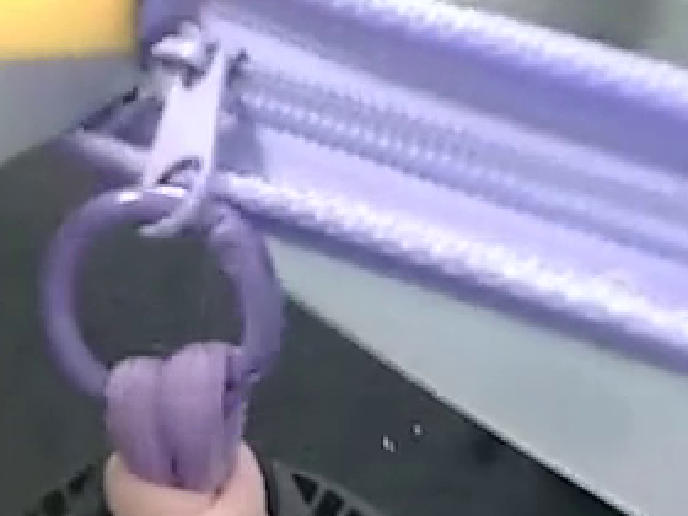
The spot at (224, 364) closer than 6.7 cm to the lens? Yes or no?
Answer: No
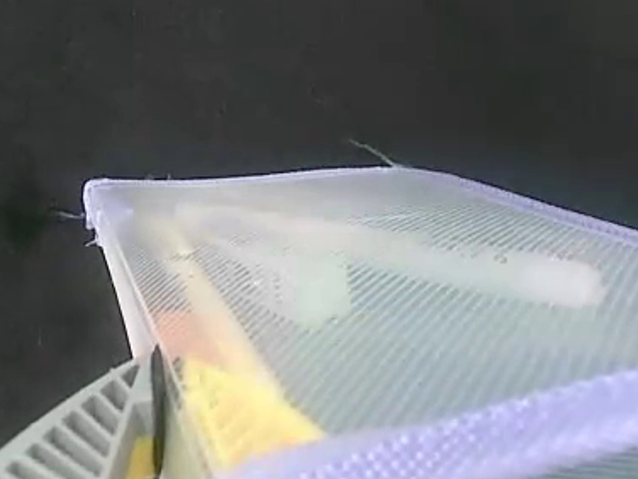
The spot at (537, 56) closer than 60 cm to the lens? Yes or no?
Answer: Yes
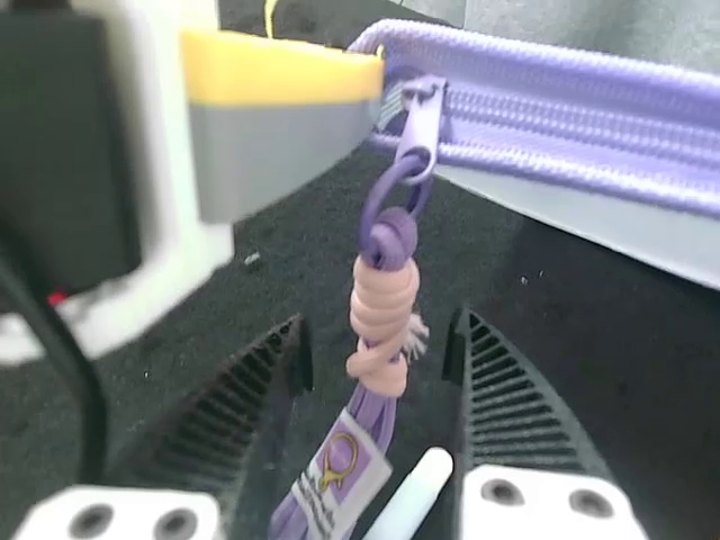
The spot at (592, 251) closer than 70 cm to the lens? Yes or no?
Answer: Yes
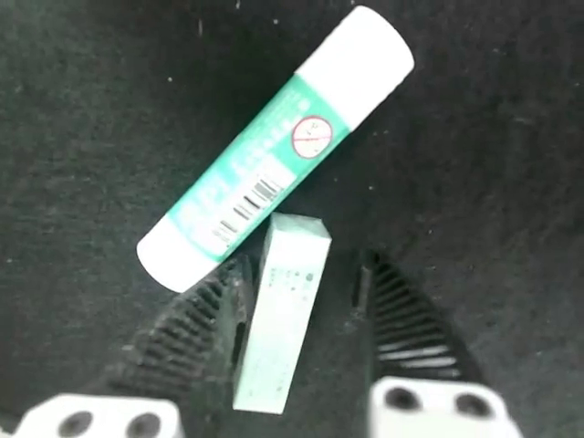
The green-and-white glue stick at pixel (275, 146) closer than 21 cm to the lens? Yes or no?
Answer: Yes
